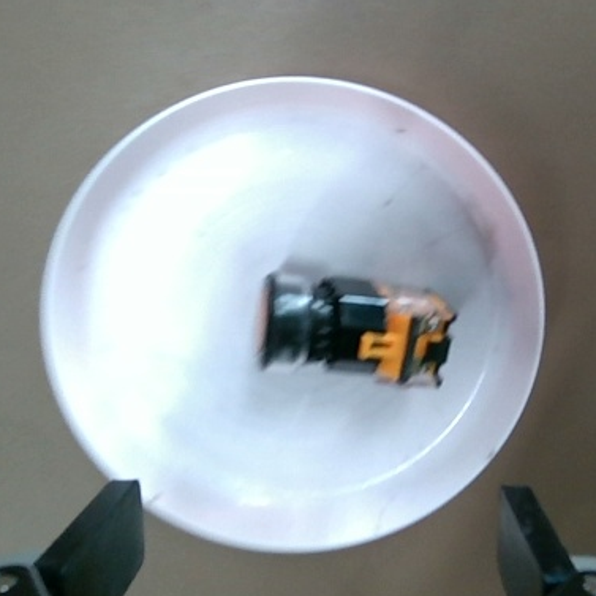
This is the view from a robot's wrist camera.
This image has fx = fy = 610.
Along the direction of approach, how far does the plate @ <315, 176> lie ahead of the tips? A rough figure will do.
8 centimetres
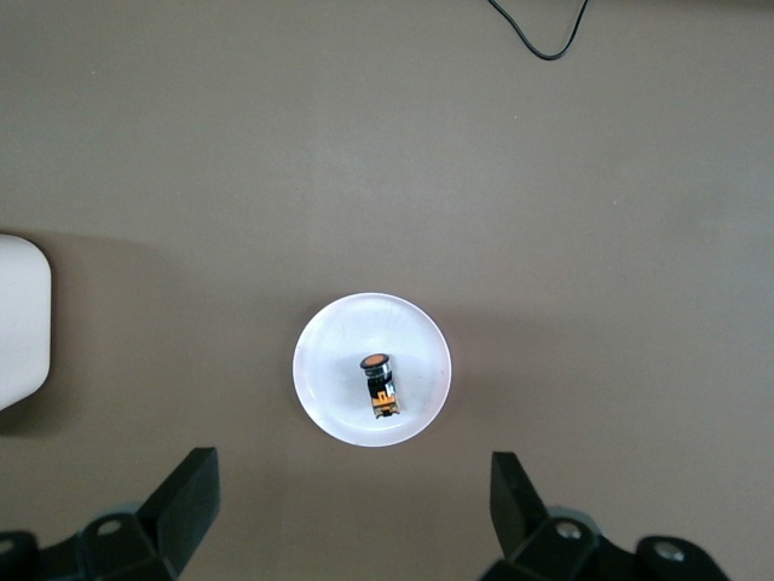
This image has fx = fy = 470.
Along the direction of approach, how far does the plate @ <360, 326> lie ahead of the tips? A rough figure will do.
39 centimetres
